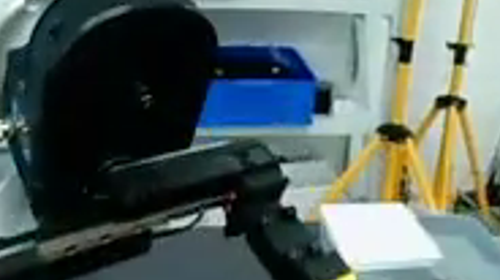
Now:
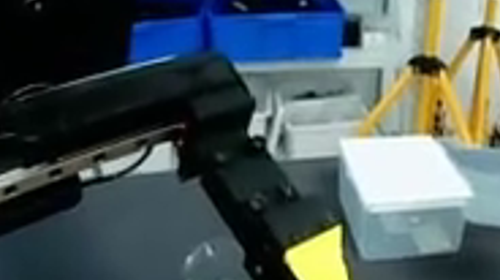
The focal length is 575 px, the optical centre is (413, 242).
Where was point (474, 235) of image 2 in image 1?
out of view
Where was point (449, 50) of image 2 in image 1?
[415, 118]
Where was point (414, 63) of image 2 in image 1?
[382, 131]
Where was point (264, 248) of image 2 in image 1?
out of view
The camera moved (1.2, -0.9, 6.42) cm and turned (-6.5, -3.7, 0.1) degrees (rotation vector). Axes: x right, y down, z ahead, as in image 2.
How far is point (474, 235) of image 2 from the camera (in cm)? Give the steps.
In image 1: out of view, so can't triangulate
Depth by eye ≈ 59.0 cm
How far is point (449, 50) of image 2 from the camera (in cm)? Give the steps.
In image 1: (415, 118)
Lens distortion: too large to triangulate
Depth by eye ≈ 237.9 cm
